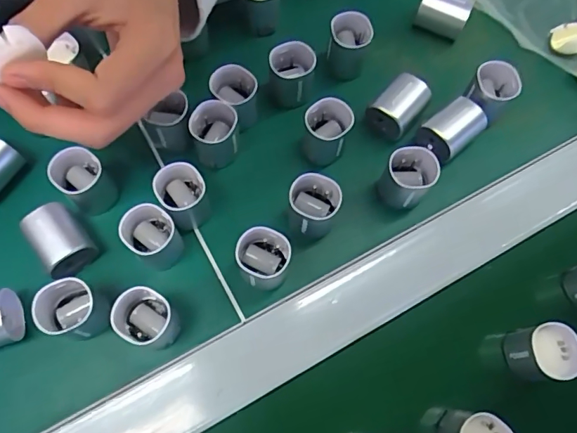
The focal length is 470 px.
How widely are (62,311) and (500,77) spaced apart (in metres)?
0.313

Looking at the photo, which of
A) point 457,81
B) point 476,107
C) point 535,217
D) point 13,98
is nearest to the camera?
point 13,98

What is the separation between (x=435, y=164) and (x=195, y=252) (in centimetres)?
15.8

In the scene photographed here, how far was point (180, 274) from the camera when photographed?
0.291 m

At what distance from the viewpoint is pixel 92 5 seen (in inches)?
8.81

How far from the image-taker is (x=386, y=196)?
315 millimetres

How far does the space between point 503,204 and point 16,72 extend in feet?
1.470

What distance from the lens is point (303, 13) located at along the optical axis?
36.8cm

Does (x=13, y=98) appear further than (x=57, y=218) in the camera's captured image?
No

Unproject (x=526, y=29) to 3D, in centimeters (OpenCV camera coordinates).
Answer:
(18.7, -14.6, 37.0)

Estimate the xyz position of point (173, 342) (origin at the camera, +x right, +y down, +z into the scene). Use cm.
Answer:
(-6.6, 7.3, 27.4)

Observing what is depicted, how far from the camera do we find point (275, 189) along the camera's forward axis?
0.313 metres

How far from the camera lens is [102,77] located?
8.12 inches

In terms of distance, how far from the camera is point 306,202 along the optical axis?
0.293 m

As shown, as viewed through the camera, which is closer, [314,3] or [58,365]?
[58,365]

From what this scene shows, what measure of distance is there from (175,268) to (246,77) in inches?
5.16

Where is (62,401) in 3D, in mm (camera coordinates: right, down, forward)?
(-130, 106, 272)

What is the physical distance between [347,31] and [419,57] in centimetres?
6.5

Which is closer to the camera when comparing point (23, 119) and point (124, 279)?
point (23, 119)

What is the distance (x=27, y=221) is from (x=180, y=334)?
4.36 inches

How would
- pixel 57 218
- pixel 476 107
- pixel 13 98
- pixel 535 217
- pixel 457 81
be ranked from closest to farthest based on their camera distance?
pixel 13 98
pixel 57 218
pixel 476 107
pixel 457 81
pixel 535 217

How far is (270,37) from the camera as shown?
356mm

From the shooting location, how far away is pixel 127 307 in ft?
0.877
